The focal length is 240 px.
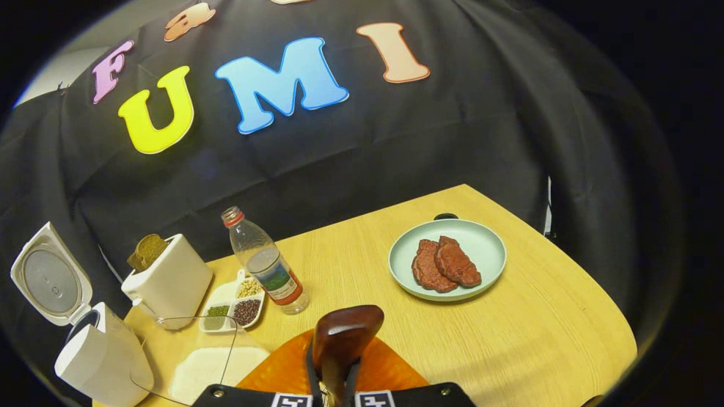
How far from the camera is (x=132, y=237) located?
23.12 inches

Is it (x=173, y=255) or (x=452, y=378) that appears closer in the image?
(x=452, y=378)

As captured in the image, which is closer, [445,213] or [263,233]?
[263,233]

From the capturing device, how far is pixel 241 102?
0.590 meters

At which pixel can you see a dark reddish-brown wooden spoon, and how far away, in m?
(343,337), 0.079 m

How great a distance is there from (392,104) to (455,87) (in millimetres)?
240

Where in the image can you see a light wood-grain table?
[541, 344]

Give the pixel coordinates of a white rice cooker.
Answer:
[101,363]

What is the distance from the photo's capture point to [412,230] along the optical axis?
1.439ft

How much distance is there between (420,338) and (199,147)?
0.792m

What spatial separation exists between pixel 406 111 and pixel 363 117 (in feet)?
0.447

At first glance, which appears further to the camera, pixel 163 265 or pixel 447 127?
pixel 447 127

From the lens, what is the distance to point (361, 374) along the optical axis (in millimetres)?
80

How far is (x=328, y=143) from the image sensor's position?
671 millimetres

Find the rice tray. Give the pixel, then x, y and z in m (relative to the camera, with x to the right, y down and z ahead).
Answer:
[210, 370], at (-0.241, 0.307, 0.232)

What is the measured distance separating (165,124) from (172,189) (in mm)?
265

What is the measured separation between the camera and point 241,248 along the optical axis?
30.3cm

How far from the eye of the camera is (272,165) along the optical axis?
664mm

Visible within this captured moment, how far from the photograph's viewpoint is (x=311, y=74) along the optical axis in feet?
1.978

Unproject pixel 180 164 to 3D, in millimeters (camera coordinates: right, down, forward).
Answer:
(-580, -167, 596)

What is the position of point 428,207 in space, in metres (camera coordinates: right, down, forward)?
(0.164, 0.007, 0.566)
